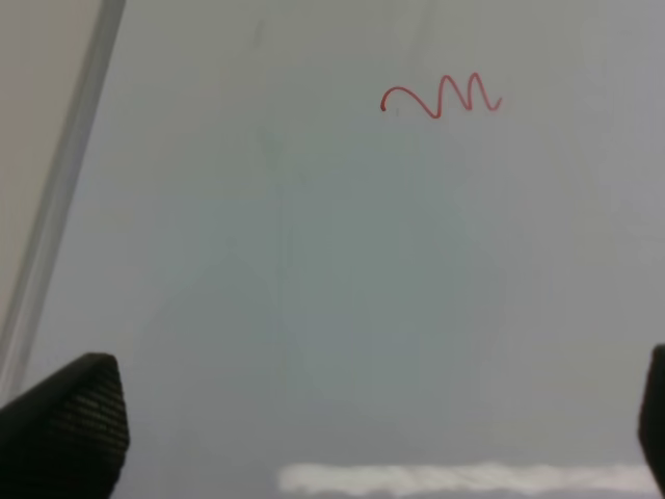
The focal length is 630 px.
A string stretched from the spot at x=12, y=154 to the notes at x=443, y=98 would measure 30 centimetres.
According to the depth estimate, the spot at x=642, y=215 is 43 centimetres from the camera.
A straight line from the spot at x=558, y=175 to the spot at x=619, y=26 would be 16 centimetres long.
